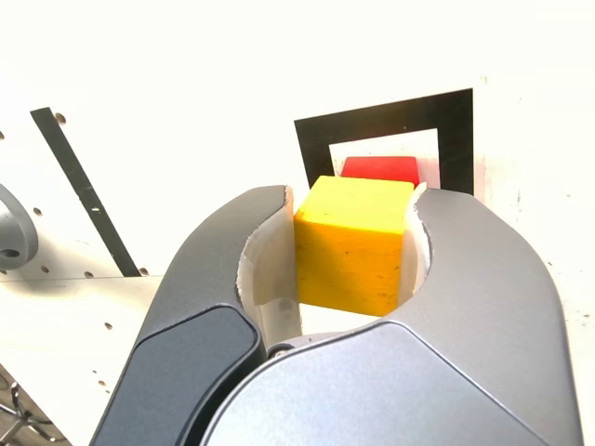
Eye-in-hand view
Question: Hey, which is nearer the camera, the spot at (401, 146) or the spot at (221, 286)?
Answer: the spot at (221, 286)

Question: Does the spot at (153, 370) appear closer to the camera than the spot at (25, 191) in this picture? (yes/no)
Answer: yes

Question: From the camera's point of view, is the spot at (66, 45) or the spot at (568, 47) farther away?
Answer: the spot at (66, 45)

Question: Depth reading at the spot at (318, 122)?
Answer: roughly 0.214 metres

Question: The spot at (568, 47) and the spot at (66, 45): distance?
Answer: roughly 0.280 metres

